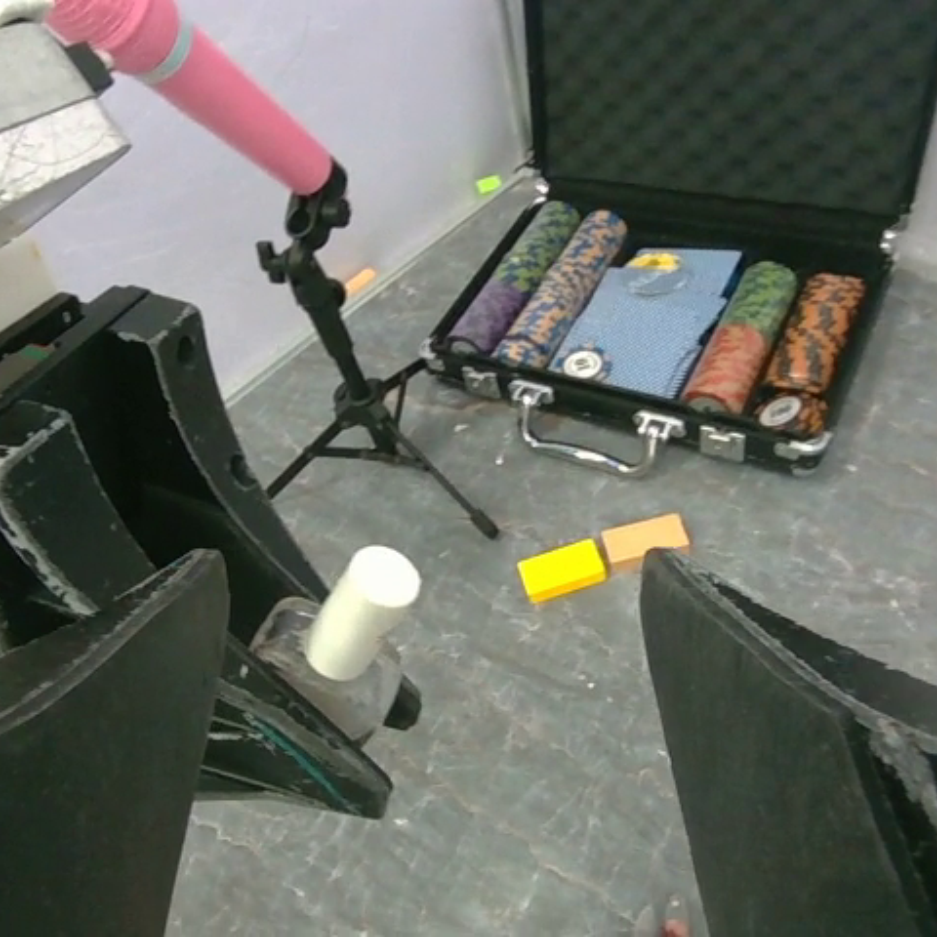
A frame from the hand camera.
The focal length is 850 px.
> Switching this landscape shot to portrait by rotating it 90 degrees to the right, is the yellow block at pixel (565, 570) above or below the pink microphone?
Below
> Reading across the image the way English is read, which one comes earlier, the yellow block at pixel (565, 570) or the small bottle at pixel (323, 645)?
The small bottle
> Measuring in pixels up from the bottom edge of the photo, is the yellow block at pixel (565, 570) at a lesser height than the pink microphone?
Yes
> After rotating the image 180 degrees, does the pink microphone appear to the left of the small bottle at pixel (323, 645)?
No
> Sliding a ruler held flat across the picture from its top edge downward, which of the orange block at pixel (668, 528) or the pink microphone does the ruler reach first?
The pink microphone
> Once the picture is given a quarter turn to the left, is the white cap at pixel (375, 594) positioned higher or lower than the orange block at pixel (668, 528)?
Lower
